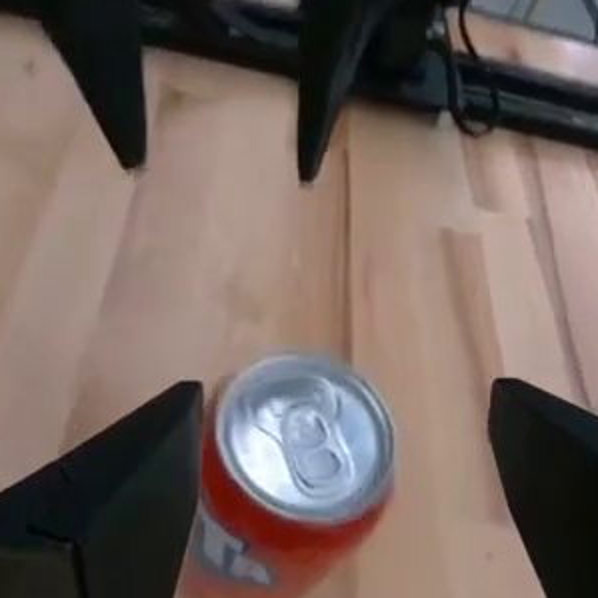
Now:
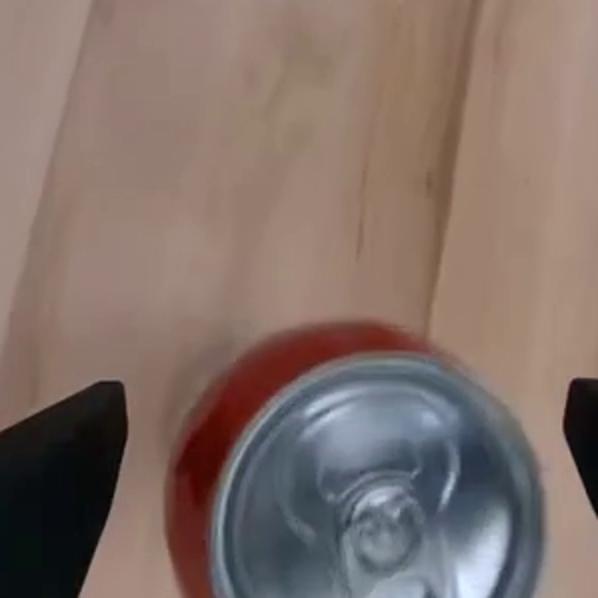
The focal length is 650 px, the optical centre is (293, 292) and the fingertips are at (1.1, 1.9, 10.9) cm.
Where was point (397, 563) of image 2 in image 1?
[315, 444]
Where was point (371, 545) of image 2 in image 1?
[299, 435]
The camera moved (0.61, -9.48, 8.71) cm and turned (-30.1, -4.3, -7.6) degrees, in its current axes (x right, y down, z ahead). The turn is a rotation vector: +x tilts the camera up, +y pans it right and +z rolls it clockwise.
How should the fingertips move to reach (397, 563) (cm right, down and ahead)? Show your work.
Same point in image 1: (315, 444)
Lens distortion: small
Corrected for the turn = (315, 444) rotated by (30.1, 4.3, 7.6) degrees = (369, 100)
Disparity in y = 100 - 563 = -463 px
Pixels from centre = 100 - 292 = -192 px
Depth = (focal length · move down - pixels from centre · move ahead) / disparity = (650 · (-9.48) - (-192) · 8.71) / (-463) = (-6162 - (-1672.32)) / (-463) = -4489.68 / (-463) = 9.7 cm
Right of the camera = (x - centre x) · depth / focal length = (397 - 293) · 9.7 / 650 = 1.6 cm
Down from the camera = (y - centre y) · depth / focal length = (563 - 292) · 9.7 / 650 = 4.0 cm
From the fingertips = (right, down, depth) - fingertips = (1.6, 4.0, 9.7) - (1.1, 1.9, 10.9) = (0.5, 2.1, -1.2) cm
Between the fingers? maybe
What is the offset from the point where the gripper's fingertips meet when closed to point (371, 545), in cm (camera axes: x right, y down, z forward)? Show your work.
Same point in image 1: (299, 435)
Lens distortion: small
Corrected for the turn = (299, 435) rotated by (30.1, 4.3, 7.6) degrees = (354, 88)
Disparity in y = 88 - 545 = -457 px
Pixels from centre = 88 - 292 = -204 px
Depth = (focal length · move down - pixels from centre · move ahead) / disparity = (650 · (-9.48) - (-204) · 8.71) / (-457) = (-6162 - (-1776.84)) / (-457) = -4385.16 / (-457) = 9.6 cm
Right of the camera = (x - centre x) · depth / focal length = (371 - 293) · 9.6 / 650 = 1.2 cm
Down from the camera = (y - centre y) · depth / focal length = (545 - 292) · 9.6 / 650 = 3.7 cm
From the fingertips = (right, down, depth) - fingertips = (1.2, 3.7, 9.6) - (1.1, 1.9, 10.9) = (0.1, 1.8, -1.3) cm
Between the fingers? maybe
